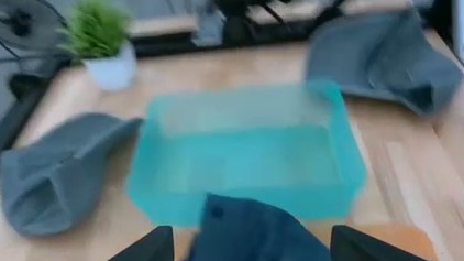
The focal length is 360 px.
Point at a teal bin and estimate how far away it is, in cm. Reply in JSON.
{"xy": [250, 142], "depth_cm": 50.5}
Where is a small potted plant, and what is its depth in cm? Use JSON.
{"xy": [96, 32], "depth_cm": 55.8}
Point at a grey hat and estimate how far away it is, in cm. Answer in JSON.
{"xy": [374, 54], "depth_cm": 56.4}
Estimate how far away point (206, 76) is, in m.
0.641
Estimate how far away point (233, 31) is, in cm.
67.4
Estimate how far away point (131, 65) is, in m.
0.642
